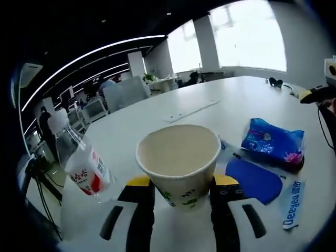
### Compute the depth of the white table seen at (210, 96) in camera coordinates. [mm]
591 millimeters.

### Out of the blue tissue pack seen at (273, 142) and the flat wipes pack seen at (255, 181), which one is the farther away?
The blue tissue pack.

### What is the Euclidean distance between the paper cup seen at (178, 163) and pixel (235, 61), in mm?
2867 millimeters.

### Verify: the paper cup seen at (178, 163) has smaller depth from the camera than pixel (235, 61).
Yes.

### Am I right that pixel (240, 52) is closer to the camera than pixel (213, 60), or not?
Yes.

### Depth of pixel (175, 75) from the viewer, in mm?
3169 millimeters.

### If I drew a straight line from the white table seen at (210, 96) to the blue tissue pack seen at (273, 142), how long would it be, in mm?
481 millimeters.

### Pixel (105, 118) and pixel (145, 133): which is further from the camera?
Pixel (105, 118).

